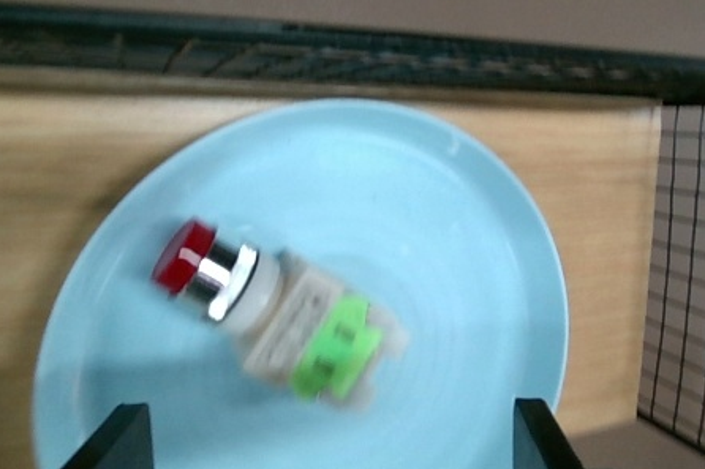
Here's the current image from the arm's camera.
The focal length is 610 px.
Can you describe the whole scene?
A light blue plate sits on a pale wooden surface, with a push-button switch that has a red cap and a green part lying on it. Two dark gripper fingers reach in from the bottom edge. Dark wire mesh is visible at the right, and a dark strip runs along the top.
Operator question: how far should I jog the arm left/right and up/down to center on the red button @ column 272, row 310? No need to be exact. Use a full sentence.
The alignment correction needed for the red button @ column 272, row 310 in the tool frame is 2 centimetres to the left and 2 centimetres up.
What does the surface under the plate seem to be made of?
It seems to be made of light-coloured wood.
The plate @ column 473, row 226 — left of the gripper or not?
No
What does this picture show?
It shows a slightly blurry view from above of a red-capped push-button switch lying on a light blue plate, with gripper fingers at the bottom edge.
